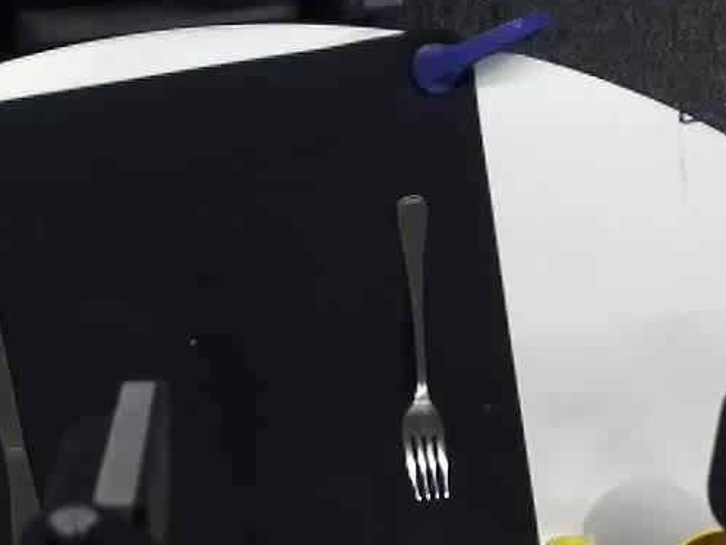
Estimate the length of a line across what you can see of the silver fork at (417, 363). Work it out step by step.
Physical size: about 18.0 cm
Endpoints: (404, 197), (429, 501)
Size in pixels = sqrt((429 - 404)^2 + (501 - 197)^2) = 305 px
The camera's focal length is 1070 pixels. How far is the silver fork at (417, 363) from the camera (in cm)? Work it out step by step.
Distance from the camera = focal length * physical size / size in pixels = 1070 * 18.0 / 305 = 63.1 cm
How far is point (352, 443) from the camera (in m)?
0.628
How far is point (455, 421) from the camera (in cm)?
62.9
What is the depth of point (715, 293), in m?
0.630
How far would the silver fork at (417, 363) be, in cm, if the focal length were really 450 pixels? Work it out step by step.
Distance from the camera = focal length * physical size / size in pixels = 450 * 18.0 / 305 = 26.6 cm
